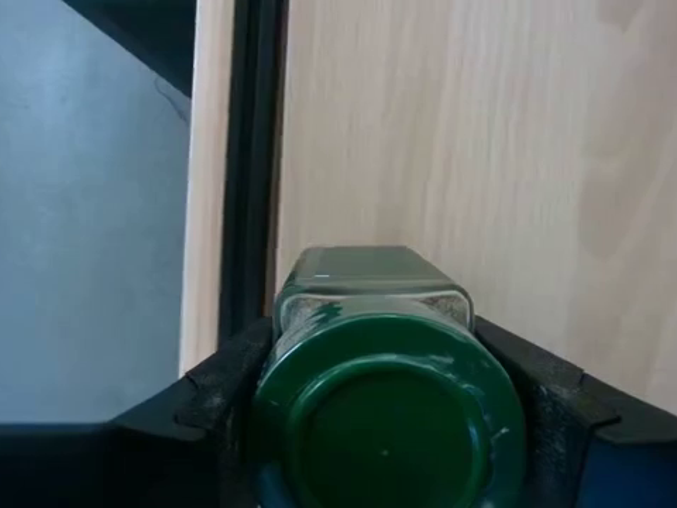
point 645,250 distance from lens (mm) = 190
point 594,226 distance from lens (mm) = 189
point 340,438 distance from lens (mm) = 69
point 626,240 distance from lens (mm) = 190
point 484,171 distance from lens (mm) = 187
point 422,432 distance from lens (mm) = 70
